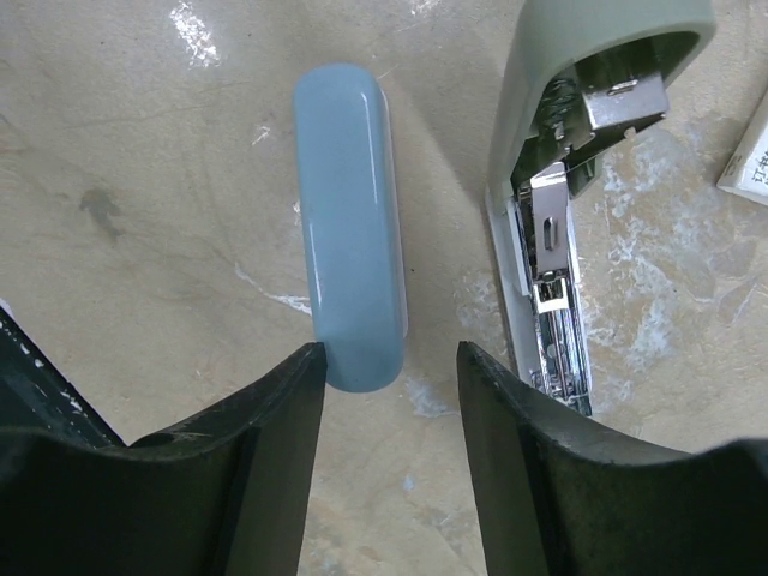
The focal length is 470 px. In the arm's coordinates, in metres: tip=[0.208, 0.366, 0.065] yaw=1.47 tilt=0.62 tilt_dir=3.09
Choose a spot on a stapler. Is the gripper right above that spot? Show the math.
Stapler: pixel (593, 65)
Spot straight below the gripper: (389, 352)
Gap right in the image ~ 0.036 m
Gap up in the image ~ 0.073 m
Image right, in the arm's axes = (cos(yaw), sin(yaw)) = (cos(1.47), sin(1.47)) = (0.101, 0.995)
Image up, in the arm's axes = (-sin(yaw), cos(yaw)) = (-0.995, 0.101)
Move = gap right * image right + gap up * image up = 0.036 * (0.101, 0.995) + 0.073 * (-0.995, 0.101) = (-0.069, 0.043) m
Target = tip + move = (0.208, 0.366) + (-0.069, 0.043) = (0.139, 0.409) m
Length of the move = sqrt((-0.069)**2 + 0.043**2) = 0.081 m
Lined up (within 0.02 m)? 0.081 >= 0.02, so no
